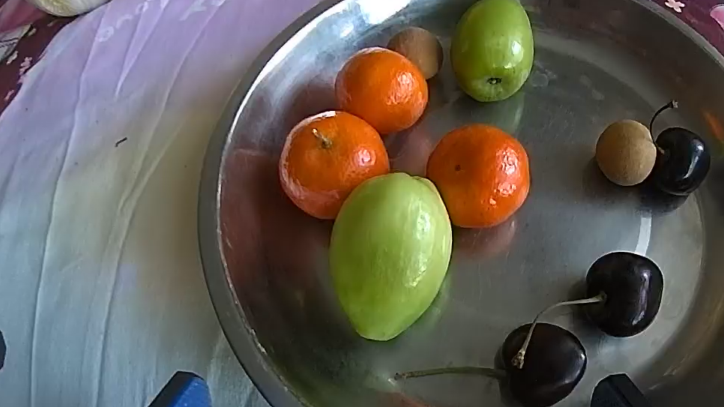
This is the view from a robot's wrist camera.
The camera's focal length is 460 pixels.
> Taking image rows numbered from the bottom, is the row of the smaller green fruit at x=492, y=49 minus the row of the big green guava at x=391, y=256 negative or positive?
positive
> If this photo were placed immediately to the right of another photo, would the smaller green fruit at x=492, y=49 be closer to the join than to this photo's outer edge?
no
